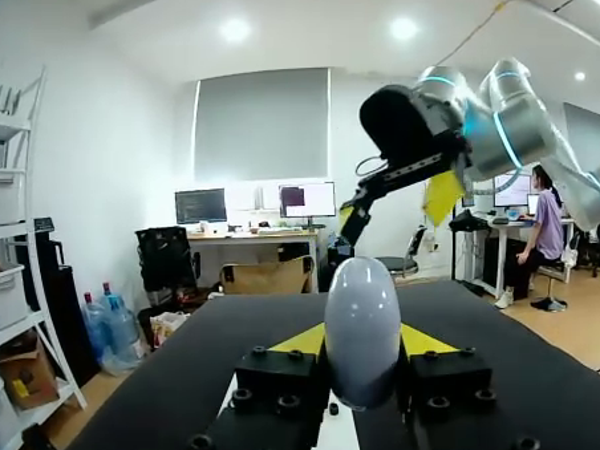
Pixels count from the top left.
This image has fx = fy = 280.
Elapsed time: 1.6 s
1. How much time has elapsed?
The elapsed time is 1.6 seconds.
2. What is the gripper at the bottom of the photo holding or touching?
A smooth, grey, rounded object
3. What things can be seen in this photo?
There is a robot arm, a dark table, desks with monitors, chairs, a white shelf, large water bottles and a seated person.
4. Please tell me whether pixel x=316, y=35 or pixel x=357, y=426 is farther from the camera. Answer in JSON.
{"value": "pixel x=316, y=35"}
5. Pixel x=270, y=7 closer than pixel x=345, y=179? Answer in JSON.
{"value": true}
6. how far away is pixel x=470, y=23 from the camera in this shot
(Unit: m) Answer in JSON.
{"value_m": 1.53}
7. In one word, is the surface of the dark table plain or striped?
Plain
8. Find the distance between the point at x=363, y=319 and the camera. (Unit: m) Answer in JSON.
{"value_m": 0.07}
